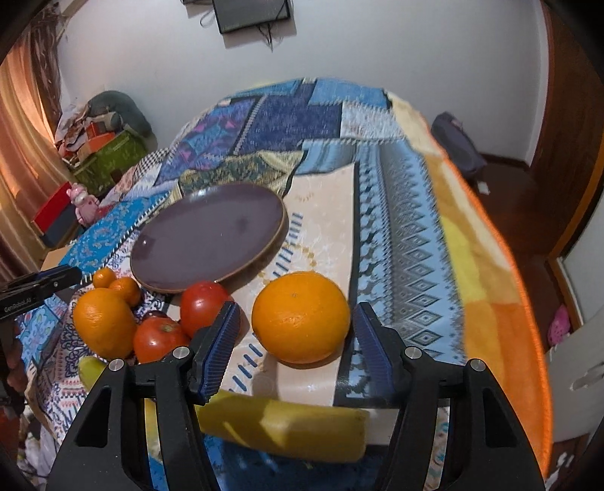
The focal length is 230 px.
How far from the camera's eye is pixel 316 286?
13.3 centimetres

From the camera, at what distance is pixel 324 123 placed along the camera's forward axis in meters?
0.414

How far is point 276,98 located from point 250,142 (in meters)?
0.191

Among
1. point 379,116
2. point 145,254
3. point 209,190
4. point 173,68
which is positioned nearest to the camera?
point 145,254

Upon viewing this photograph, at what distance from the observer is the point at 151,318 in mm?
149

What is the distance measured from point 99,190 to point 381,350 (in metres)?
1.832

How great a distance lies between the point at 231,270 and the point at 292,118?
1.300ft

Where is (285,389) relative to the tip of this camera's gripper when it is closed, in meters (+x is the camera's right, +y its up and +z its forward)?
(-0.008, -0.052, 0.001)

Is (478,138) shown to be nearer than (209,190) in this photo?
No

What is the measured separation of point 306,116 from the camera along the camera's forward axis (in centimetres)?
44.1

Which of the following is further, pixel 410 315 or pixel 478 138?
pixel 478 138

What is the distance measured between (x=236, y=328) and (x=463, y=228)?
21.2cm

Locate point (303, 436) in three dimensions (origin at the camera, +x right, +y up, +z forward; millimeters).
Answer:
(4, -92, 89)

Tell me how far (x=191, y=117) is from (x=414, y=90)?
56.12 inches

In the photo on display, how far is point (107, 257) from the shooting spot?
0.276 meters

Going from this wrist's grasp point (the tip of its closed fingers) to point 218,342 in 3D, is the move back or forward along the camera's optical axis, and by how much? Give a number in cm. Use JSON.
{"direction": "back", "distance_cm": 4.5}

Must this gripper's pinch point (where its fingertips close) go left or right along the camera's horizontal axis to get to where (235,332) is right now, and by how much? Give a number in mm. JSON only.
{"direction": "left", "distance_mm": 31}

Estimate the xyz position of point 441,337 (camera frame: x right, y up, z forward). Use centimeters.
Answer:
(10.1, -6.0, 13.0)

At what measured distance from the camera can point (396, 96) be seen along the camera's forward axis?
49.9 cm

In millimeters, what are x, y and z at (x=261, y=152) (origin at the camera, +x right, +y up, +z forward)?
(-61, 179, 398)

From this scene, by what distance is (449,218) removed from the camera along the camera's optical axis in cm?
19.0

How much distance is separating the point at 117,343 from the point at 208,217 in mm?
191

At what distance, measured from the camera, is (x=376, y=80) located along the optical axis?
3.380 ft

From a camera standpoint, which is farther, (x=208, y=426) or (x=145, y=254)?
(x=145, y=254)

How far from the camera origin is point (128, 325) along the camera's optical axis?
0.496ft

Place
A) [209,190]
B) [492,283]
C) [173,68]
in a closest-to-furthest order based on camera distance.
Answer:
1. [492,283]
2. [209,190]
3. [173,68]

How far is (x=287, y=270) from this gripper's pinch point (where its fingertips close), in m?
0.079
